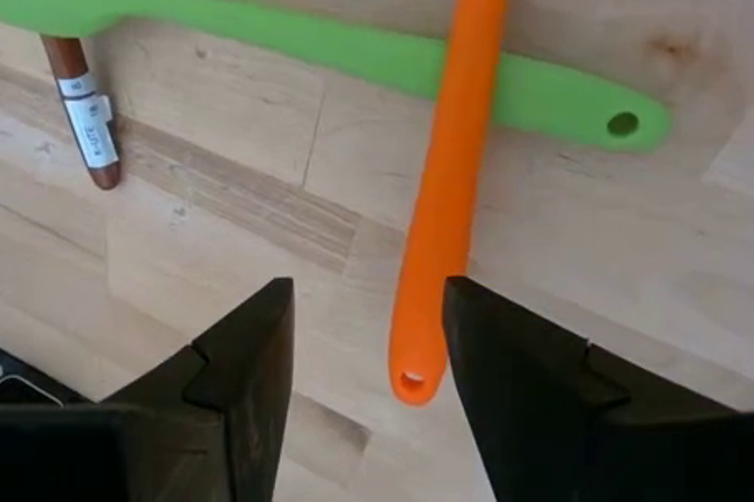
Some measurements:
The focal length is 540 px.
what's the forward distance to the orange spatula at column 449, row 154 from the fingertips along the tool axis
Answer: Around 1.1 in forward.
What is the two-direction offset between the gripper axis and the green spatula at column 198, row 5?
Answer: It's 1.6 in left and 2.2 in up.
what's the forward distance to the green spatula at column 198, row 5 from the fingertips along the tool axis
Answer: Around 2.2 in forward.
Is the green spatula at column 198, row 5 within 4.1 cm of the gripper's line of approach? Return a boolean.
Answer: False
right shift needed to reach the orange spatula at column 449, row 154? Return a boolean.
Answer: True
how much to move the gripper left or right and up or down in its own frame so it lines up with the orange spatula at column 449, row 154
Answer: Go 0.8 in right and 0.9 in up.
